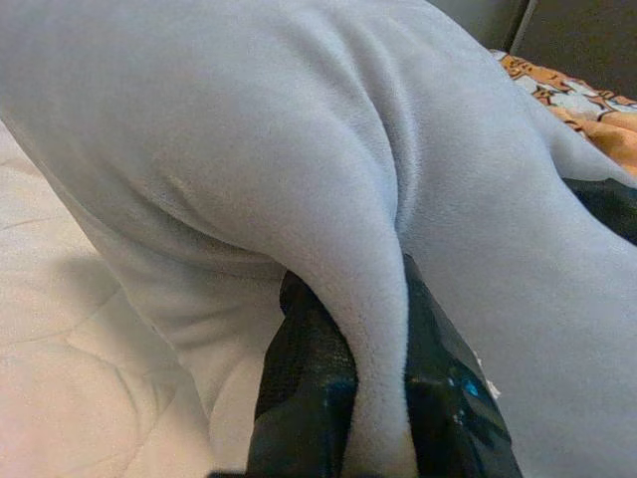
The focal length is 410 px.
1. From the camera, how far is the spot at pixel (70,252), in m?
0.327m
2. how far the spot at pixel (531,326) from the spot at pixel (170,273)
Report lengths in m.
0.098m
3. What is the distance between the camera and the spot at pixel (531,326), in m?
0.095m
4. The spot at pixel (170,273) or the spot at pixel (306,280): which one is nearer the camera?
the spot at pixel (306,280)
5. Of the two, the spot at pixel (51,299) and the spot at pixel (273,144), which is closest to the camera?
the spot at pixel (273,144)
